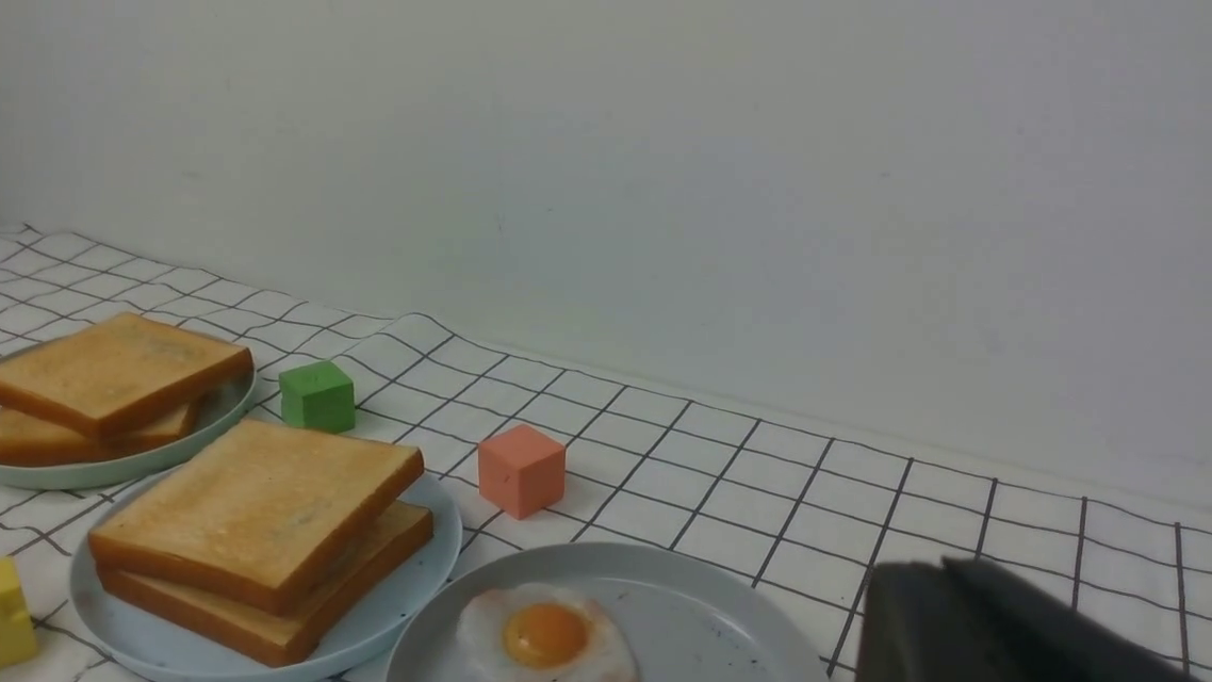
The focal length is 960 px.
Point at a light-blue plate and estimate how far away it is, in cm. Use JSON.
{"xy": [159, 648], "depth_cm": 44.1}
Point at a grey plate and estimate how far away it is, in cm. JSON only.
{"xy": [731, 669], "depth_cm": 43.4}
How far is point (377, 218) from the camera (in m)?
0.735
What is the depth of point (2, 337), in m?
0.721
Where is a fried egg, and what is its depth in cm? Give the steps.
Position in the image: (542, 640)
Endpoints: (460, 649), (629, 649)
Span in pixels = 629 - 460 = 169 px
Real span ≈ 7.6 cm
Depth = focal length * real span / span in pixels = 960 * 7.6 / 169 = 43.2 cm
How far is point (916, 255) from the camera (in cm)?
56.6
